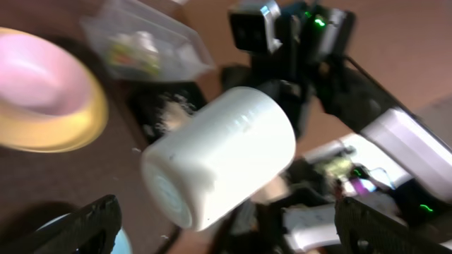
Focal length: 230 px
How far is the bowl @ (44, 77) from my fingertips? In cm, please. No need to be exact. approximately 38 centimetres
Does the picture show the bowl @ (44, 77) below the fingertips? no
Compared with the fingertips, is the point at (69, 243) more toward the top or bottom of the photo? bottom
